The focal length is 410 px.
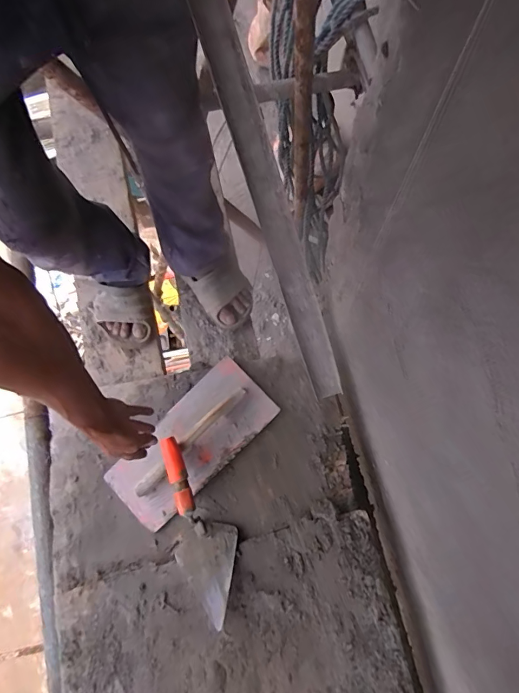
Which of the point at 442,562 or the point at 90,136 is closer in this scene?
the point at 442,562

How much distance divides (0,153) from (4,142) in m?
0.012

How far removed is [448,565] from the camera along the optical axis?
579mm

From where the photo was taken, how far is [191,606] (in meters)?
0.740

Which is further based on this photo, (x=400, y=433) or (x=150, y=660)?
(x=150, y=660)

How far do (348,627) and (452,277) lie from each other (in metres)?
0.657

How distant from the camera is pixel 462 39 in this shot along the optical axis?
0.933 feet

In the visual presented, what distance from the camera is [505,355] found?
32.9cm

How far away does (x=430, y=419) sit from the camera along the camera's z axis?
51.9cm

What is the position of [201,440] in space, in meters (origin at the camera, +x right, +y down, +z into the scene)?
(-0.111, 0.184, 0.826)

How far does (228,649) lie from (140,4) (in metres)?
0.921

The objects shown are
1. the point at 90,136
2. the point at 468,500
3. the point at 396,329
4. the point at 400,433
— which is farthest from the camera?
the point at 90,136

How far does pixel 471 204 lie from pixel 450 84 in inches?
3.72

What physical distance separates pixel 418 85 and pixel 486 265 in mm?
179

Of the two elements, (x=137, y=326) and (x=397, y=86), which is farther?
(x=137, y=326)

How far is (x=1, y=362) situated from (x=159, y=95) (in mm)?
340

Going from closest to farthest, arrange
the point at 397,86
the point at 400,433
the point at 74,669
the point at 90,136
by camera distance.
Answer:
1. the point at 397,86
2. the point at 400,433
3. the point at 74,669
4. the point at 90,136

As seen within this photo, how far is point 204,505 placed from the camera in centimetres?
80.0

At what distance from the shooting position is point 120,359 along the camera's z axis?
89.3cm

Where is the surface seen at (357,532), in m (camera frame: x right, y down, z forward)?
(0.184, 0.345, 0.756)

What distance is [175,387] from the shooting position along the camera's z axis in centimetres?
86.8

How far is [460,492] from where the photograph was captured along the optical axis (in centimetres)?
48.4

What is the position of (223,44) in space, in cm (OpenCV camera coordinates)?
(-3.6, -31.1, 42.3)
